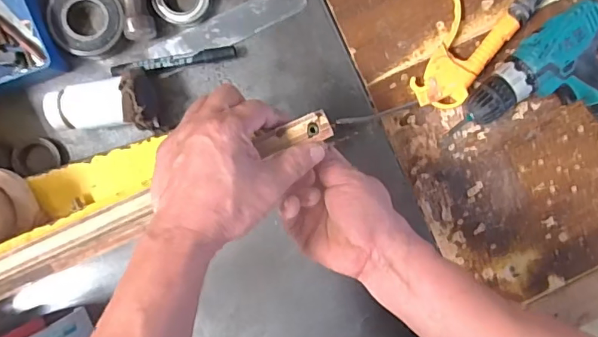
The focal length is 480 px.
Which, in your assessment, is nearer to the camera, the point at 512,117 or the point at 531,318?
the point at 531,318

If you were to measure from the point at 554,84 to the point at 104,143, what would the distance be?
499 millimetres

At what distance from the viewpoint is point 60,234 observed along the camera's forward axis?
422 millimetres

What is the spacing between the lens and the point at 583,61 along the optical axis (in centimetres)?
48.5

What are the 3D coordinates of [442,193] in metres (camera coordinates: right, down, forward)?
(0.168, 0.028, 0.537)

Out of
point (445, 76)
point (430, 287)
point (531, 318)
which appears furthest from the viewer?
point (445, 76)

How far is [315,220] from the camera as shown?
42.8cm

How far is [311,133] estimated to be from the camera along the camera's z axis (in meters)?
0.404

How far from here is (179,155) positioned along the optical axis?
372 millimetres

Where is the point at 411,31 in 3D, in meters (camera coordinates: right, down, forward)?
(0.129, -0.157, 0.531)

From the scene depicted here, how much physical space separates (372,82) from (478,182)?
171 mm

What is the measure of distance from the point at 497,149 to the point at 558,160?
0.077 metres

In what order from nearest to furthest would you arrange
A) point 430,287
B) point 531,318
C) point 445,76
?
point 531,318 → point 430,287 → point 445,76

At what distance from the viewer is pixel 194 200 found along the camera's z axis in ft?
1.151

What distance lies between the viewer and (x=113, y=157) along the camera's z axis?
0.507 metres

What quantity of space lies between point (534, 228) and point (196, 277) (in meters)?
0.400

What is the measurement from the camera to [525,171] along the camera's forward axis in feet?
1.745

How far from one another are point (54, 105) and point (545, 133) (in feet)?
1.744

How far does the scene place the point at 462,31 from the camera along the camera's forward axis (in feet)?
1.722

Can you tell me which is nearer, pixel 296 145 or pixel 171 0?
pixel 296 145

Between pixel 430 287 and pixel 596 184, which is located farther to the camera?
pixel 596 184

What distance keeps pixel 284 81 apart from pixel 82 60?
21.7 cm

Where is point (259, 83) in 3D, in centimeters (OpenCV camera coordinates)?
(-4.1, -9.5, 54.3)
